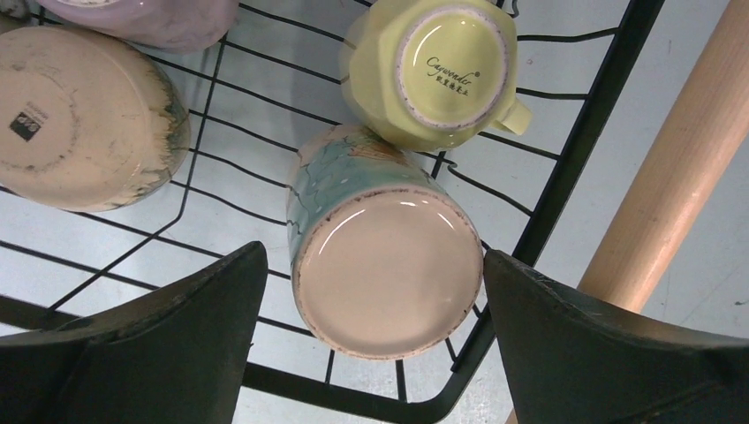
- From the tips of the fingers, how far forward along the approach axis is the yellow cup near <433, 66>?
(1) 3 cm (2) 4 cm (3) 6 cm
- 3
- How far forward must the end effector still travel before its fingertips draw level with the cream cup near <79, 115>?
(1) 15 cm (2) 32 cm (3) 7 cm (4) 69 cm
- 3
- Find: distance between gripper tips and the upside-down teal-and-cream cup near <384, 265>. (in centimetres)
- 1 cm
